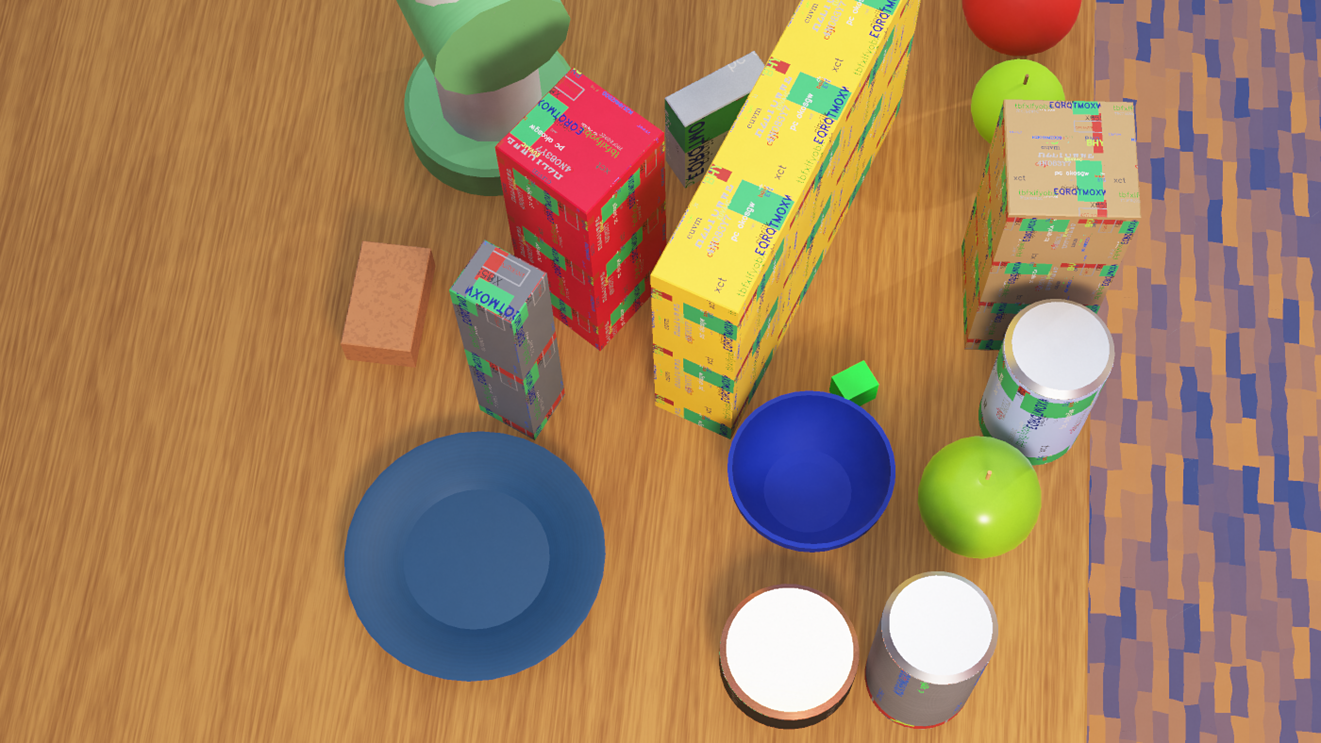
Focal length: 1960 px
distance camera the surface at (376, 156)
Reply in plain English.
It's 1.37 m away.
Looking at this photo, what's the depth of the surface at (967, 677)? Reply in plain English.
It's 1.10 m away.
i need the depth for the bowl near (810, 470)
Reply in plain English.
I'd say 1.27 m.
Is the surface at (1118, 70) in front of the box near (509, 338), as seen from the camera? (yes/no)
no
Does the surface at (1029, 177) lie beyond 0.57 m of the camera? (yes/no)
yes
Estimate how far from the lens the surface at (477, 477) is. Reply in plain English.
Depth: 1.27 m.
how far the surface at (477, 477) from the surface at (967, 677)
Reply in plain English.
roughly 0.35 m
